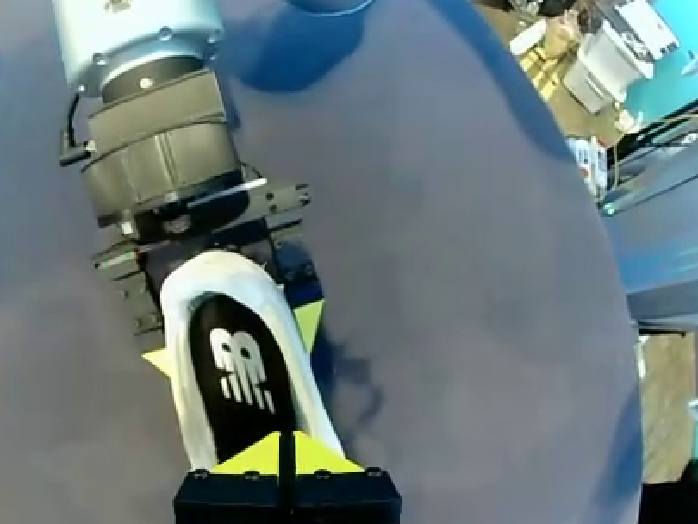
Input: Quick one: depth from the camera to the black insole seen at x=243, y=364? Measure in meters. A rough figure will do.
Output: The black insole seen at x=243, y=364 sits about 0.21m away.
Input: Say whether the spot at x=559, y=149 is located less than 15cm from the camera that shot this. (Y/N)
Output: N
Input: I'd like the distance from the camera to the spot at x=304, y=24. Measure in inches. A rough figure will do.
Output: 13in or so.
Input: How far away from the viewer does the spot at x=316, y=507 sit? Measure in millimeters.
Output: Maybe 69mm.
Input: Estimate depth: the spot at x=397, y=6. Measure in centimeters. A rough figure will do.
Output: Estimated at 36cm.
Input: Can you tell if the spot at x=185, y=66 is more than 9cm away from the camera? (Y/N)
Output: Y
